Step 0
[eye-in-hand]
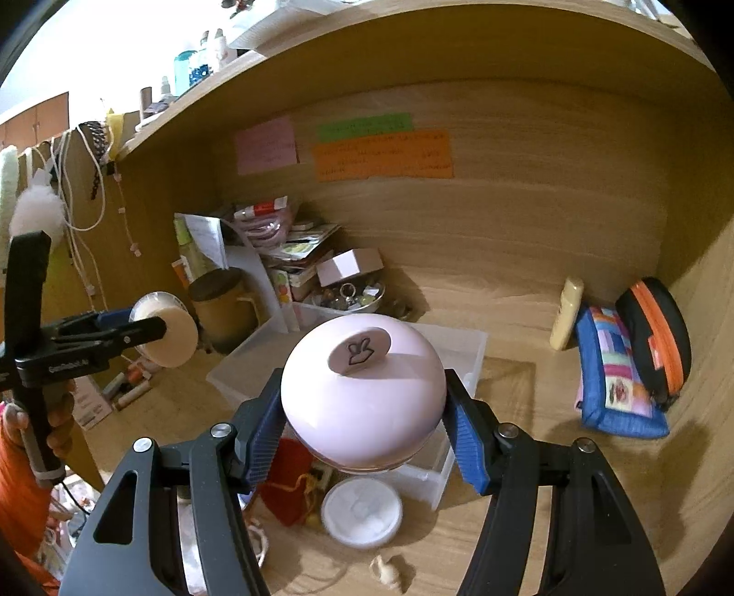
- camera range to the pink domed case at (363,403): 8.2 centimetres
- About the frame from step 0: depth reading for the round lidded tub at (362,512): 17.9 centimetres
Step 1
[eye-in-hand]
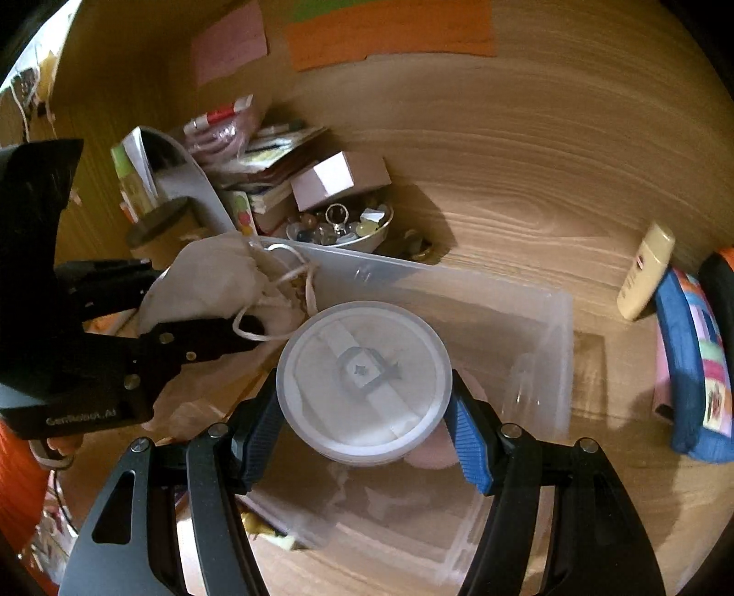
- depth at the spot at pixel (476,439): 7.2 centimetres
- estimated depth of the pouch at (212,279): 11.2 centimetres
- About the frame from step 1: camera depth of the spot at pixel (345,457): 8.1 centimetres
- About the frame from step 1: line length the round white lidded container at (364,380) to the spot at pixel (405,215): 24.5 centimetres
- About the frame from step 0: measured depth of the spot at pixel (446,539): 16.6 centimetres
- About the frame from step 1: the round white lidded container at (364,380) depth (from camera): 9.6 centimetres
